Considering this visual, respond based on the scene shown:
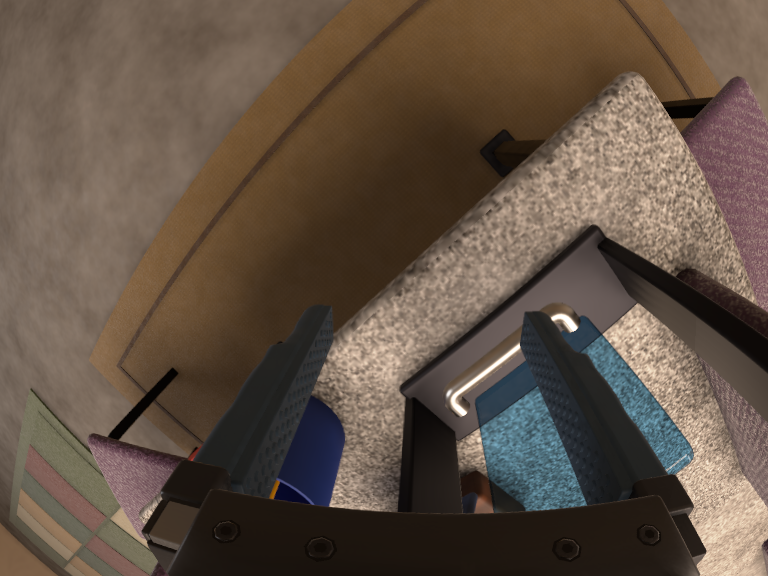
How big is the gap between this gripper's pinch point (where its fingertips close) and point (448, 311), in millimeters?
222

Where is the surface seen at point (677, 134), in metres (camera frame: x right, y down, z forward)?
(0.293, -0.153, 0.301)

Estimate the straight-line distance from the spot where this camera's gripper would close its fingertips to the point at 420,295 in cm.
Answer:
21.5

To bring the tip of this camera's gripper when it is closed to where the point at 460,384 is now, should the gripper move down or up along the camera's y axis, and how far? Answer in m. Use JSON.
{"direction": "down", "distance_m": 0.050}

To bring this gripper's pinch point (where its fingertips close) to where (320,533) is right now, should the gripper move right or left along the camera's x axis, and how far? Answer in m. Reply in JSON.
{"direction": "left", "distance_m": 0.028}

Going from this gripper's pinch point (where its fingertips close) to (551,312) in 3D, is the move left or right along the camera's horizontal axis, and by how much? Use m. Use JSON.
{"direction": "right", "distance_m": 0.090}

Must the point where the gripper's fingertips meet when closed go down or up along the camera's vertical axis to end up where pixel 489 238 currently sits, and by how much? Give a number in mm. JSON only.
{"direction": "up", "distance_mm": 62}

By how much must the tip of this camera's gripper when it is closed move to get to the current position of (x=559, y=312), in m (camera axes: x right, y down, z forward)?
(0.096, 0.000, 0.075)

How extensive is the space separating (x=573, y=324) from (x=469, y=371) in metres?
0.078

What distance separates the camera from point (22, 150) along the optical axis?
1.103 meters

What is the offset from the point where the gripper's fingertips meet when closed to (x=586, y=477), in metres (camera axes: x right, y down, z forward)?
(0.033, 0.032, -0.082)

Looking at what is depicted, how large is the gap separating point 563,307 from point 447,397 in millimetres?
101

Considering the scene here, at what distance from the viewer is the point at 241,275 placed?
1.185 m

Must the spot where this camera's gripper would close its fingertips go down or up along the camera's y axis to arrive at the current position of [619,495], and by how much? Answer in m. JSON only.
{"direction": "down", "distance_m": 0.029}

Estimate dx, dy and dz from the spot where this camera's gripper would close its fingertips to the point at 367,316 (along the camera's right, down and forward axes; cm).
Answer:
(-3.5, 1.2, 23.0)

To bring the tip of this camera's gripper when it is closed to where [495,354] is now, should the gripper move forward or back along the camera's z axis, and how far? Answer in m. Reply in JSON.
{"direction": "forward", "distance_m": 0.091}

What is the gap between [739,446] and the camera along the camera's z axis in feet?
1.270

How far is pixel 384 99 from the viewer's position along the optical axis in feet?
3.207

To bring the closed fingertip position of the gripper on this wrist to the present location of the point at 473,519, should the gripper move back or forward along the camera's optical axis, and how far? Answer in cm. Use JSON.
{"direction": "back", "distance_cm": 11.2}
